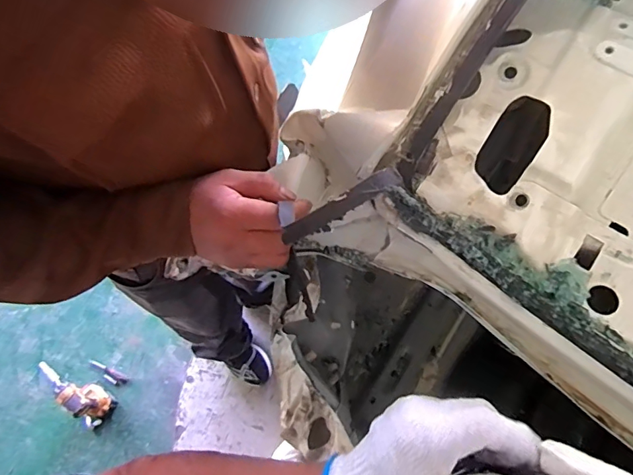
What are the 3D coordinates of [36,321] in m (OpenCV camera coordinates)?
(-0.981, 0.293, 1.631)

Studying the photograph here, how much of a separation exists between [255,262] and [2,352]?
1.567 meters

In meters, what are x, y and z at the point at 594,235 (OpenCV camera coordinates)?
(0.238, -0.001, 0.397)

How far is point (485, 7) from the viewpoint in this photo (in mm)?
379

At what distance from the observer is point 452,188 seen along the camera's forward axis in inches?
16.23

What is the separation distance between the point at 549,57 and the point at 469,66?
0.228ft

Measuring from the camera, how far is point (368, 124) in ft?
1.435

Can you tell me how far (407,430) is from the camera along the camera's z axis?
313 mm

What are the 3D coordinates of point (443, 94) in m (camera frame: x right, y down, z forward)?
(0.109, -0.122, 0.399)

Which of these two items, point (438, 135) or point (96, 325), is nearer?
point (438, 135)

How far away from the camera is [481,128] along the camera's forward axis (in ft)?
1.319

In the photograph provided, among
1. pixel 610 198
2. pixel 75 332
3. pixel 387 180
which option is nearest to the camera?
pixel 387 180

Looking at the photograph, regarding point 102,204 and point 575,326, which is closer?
point 575,326

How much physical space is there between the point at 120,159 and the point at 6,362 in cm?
161.6

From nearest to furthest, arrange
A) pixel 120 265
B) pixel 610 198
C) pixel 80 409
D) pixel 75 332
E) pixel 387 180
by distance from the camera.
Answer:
1. pixel 387 180
2. pixel 610 198
3. pixel 120 265
4. pixel 80 409
5. pixel 75 332

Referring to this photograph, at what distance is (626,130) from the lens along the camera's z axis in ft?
1.278

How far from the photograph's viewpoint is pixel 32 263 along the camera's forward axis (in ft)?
1.270

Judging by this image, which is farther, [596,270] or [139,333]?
[139,333]

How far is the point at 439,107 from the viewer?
1.323 feet

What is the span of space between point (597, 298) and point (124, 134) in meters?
0.387

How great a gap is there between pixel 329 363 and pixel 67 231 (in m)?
0.379

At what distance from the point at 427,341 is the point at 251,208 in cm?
62.7

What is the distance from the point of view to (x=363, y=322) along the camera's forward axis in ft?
3.102
